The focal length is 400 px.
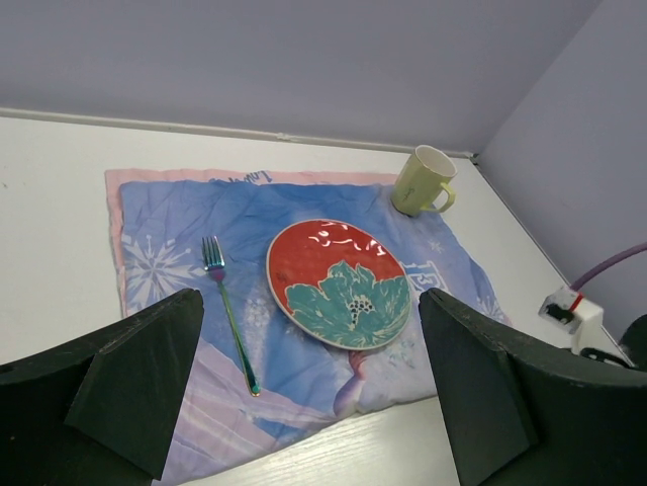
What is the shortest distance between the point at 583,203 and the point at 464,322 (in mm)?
871

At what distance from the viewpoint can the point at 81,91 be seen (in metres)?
0.59

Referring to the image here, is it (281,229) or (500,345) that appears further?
(281,229)

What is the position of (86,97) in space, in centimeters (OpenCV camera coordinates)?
(-36.5, -22.9, 59.5)

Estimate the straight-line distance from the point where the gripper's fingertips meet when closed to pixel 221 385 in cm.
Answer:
31.2

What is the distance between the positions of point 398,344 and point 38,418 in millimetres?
496

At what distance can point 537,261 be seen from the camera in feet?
2.62

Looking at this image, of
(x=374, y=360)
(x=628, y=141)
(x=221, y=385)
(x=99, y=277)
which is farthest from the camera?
(x=628, y=141)

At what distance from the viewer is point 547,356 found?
3.14 inches

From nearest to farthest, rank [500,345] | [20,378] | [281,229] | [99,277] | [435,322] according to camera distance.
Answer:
1. [20,378]
2. [500,345]
3. [435,322]
4. [99,277]
5. [281,229]

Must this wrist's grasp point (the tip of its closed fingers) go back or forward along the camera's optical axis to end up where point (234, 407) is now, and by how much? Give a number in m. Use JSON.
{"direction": "forward", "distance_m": 0.256}

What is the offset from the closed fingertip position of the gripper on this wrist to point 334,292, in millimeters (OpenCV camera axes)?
(17, 43, 397)

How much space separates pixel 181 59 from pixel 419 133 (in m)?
0.53

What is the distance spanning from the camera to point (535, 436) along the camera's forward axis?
0.07 m

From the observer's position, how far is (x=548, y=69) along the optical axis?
0.86 meters

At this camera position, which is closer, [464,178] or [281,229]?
[281,229]

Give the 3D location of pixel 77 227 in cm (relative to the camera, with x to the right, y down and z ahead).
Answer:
(-30.3, -2.6, 47.7)

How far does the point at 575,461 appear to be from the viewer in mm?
62

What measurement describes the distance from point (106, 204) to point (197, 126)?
0.789ft

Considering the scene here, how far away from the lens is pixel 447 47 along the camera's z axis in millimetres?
737

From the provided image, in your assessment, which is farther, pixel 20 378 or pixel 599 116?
pixel 599 116

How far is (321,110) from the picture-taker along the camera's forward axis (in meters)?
0.76

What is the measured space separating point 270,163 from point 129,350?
0.62 meters

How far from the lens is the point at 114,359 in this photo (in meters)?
0.09

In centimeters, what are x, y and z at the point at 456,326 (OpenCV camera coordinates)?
(3.6, 2.2, 11.0)

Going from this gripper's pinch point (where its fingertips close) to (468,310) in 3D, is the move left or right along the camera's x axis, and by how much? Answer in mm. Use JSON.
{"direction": "right", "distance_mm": 47}

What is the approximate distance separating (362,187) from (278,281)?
29.5 cm
